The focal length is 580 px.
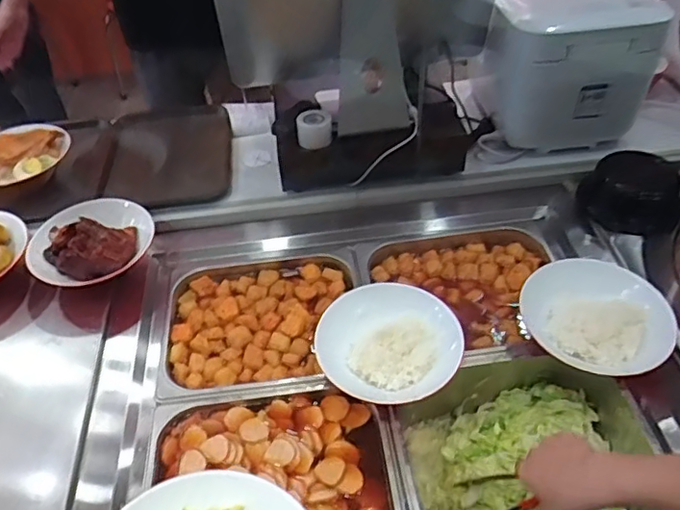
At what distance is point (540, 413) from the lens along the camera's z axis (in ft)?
2.78

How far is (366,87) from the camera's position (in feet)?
3.75

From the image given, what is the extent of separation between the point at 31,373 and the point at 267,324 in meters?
1.64

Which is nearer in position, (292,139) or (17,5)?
(292,139)

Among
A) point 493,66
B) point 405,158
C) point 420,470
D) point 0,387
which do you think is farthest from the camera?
point 0,387

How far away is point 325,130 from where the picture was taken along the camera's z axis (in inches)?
39.25

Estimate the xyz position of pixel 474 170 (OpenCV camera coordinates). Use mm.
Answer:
(253, -158, 1102)

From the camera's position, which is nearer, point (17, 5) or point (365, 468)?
point (365, 468)

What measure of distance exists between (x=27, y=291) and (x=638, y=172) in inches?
40.05

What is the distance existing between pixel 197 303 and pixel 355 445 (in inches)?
14.18

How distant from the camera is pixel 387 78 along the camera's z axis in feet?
3.70

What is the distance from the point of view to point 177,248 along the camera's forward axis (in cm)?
103.2

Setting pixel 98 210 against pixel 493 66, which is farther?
pixel 493 66

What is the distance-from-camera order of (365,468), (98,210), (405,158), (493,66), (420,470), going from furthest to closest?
(493,66), (405,158), (98,210), (420,470), (365,468)

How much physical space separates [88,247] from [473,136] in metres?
0.71

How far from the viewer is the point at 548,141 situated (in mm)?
1111

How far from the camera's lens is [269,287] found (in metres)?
0.98

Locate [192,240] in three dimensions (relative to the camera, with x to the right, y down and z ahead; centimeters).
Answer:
(-26.5, -2.7, 104.0)

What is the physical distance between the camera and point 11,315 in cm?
88.2

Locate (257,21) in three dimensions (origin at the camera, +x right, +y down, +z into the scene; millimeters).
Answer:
(-159, -449, 1116)

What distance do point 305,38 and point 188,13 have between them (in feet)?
1.78

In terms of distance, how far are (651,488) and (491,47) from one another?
98.3cm

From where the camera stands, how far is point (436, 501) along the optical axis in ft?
2.67
